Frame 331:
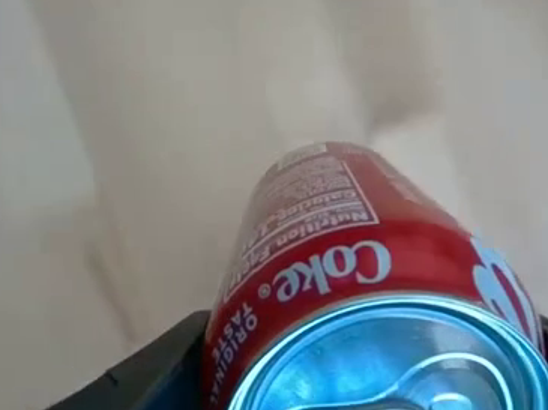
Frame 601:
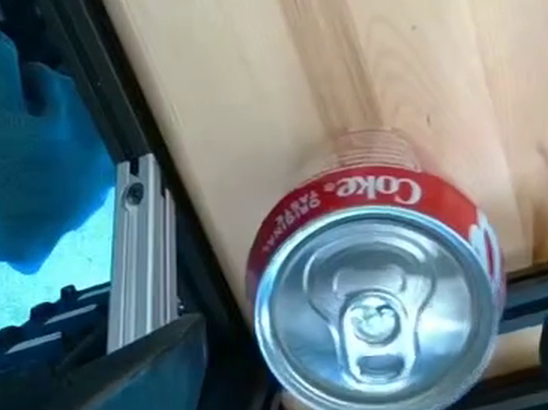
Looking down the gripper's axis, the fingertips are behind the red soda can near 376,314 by 0.016 m.
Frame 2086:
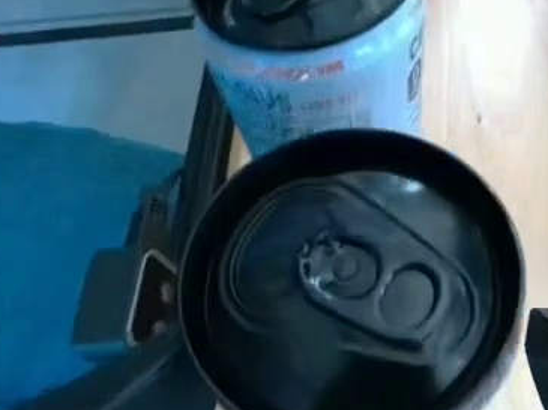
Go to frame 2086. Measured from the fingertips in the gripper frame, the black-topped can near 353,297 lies 0.008 m left, 0.017 m up and 0.015 m back.
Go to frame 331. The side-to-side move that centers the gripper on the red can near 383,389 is 0.003 m left.
